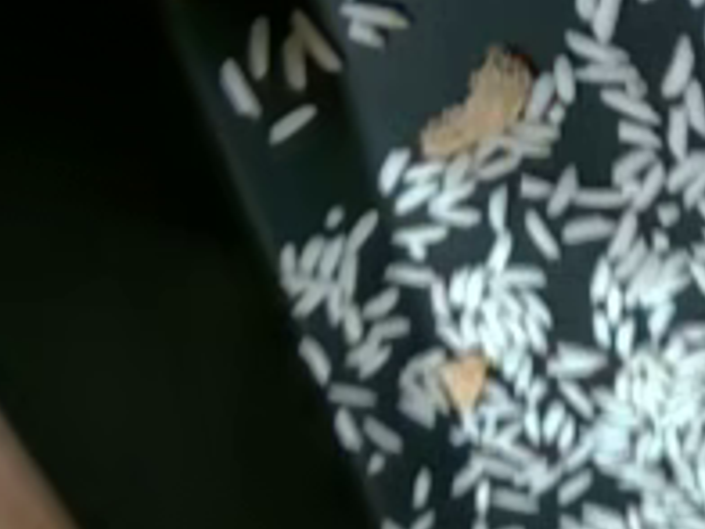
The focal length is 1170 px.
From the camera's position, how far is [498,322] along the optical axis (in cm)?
15.1

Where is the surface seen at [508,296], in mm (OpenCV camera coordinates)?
(20, 4, 148)

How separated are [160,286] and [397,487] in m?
0.044

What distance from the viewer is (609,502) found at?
16.4 cm

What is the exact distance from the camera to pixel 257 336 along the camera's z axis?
0.543ft

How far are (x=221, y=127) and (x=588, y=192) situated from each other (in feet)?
0.145

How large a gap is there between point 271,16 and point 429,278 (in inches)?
1.42

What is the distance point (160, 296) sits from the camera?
0.547ft

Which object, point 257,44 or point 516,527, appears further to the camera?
point 516,527

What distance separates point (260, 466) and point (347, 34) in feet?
0.235

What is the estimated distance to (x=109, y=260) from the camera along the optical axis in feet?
0.543

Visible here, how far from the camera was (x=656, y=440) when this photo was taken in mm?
154

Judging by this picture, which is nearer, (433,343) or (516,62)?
(516,62)

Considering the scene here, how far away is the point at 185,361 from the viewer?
17.2 centimetres

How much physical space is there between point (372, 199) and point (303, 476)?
52 mm

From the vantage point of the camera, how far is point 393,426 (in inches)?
6.61

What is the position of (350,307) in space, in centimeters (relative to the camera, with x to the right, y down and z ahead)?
(0.0, 0.6, 15.7)

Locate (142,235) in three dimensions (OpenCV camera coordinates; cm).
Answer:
(-2.6, -0.3, 16.1)

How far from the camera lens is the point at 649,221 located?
5.35 inches
